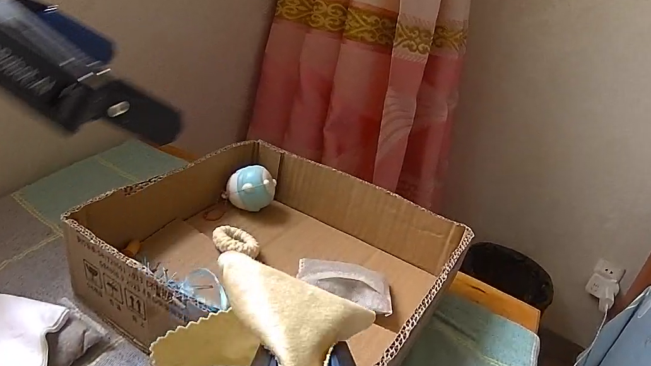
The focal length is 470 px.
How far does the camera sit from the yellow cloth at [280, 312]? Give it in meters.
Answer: About 0.130 meters.
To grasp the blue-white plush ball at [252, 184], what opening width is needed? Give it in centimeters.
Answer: Somewhere near 4.8 centimeters.
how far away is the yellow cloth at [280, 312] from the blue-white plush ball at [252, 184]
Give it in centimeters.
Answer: 34.5 centimeters or so.
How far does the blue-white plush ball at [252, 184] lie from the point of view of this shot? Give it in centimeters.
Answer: 46.3 centimeters or so.
